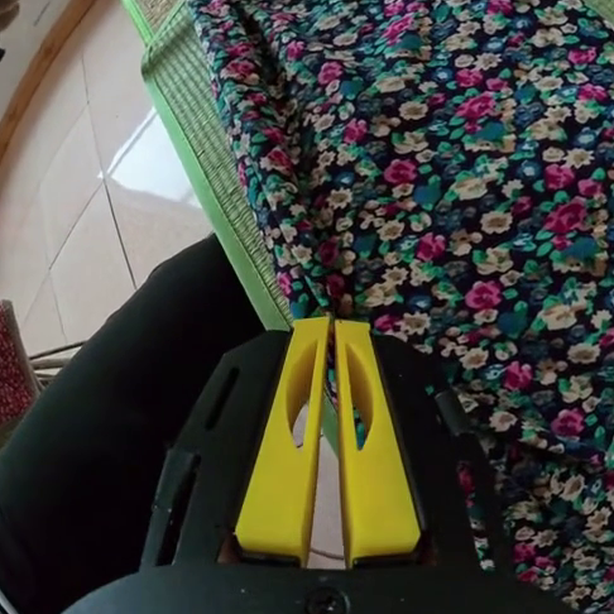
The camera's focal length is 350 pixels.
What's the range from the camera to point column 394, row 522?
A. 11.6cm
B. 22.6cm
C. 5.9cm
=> C
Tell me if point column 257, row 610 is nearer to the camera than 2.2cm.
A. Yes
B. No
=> B
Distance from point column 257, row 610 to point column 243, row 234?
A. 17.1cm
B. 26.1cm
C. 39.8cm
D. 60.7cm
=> A
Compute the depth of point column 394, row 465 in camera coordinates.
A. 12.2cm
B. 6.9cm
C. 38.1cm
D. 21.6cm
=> B
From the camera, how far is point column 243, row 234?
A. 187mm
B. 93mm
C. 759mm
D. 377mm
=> A
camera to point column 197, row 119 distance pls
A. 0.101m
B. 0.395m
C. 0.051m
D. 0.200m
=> D
